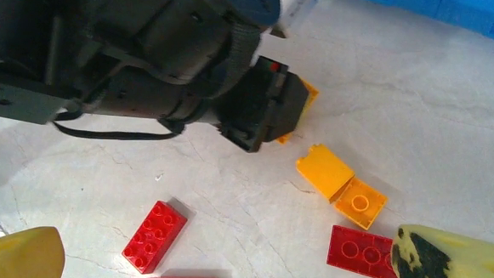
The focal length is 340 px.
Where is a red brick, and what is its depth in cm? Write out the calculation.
Location: (363, 254)
Endpoints: (360, 274), (371, 234)
Size in pixels = sqrt((371 - 360)^2 + (274 - 234)^2) = 41 px
True size: about 3.2 cm
Depth = focal length * true size / size in pixels = 340 * 3.2 / 41 = 26.5 cm
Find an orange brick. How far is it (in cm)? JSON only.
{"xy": [340, 184], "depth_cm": 27.6}
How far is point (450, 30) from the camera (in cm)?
32.4
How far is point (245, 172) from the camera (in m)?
0.339
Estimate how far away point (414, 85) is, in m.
0.316
